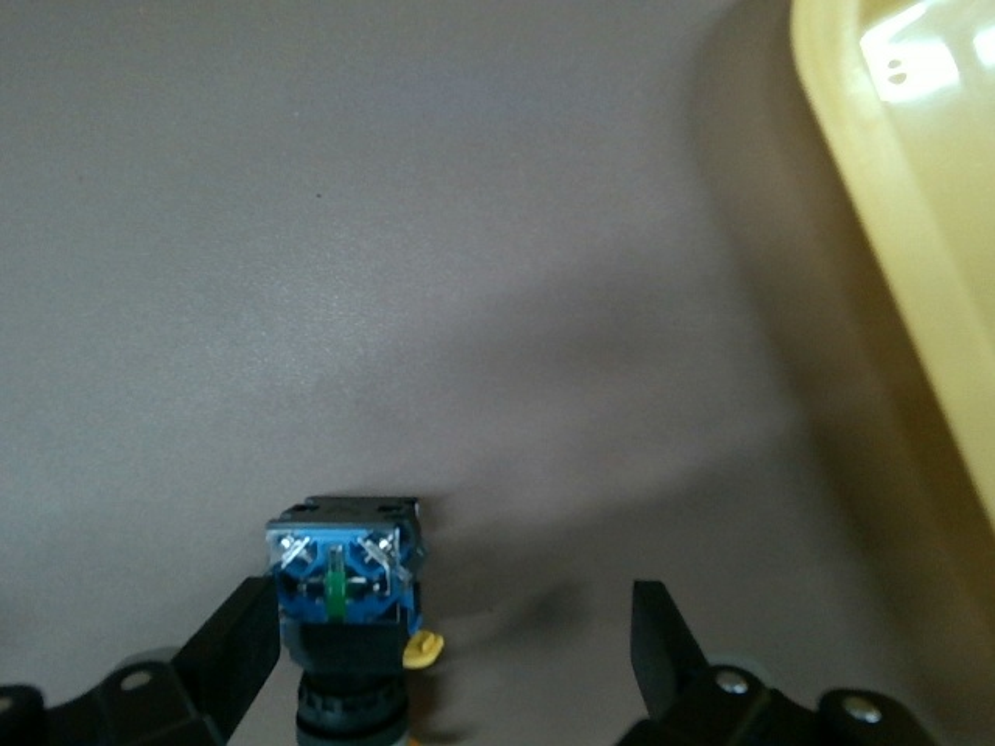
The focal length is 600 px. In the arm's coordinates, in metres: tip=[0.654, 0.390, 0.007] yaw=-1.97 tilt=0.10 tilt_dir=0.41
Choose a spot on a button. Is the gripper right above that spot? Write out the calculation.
Button: pixel (342, 599)
Where the gripper would land: (466, 580)
Error right in the image ≈ -0.026 m
Error up in the image ≈ 0.006 m, ignoring height (the point only appears below the landing spot because of the viewpoint)
Image right, in the arm's axes = (cos(yaw), sin(yaw)) = (cos(-1.97), sin(-1.97)) = (-0.389, -0.921)
Image up, in the arm's axes = (-sin(yaw), cos(yaw)) = (0.921, -0.389)
Move = error right × image right + error up × image up = -0.026 × (-0.389, -0.921) + 0.006 × (0.921, -0.389) = (0.016, 0.022) m
Goal = tip + move = (0.654, 0.390) + (0.016, 0.022) = (0.670, 0.412) m
Distance to move = √(0.016² + 0.022²) = 0.027 m
Lined up (within 0.02 m)? 0.027 ≥ 0.02, so no
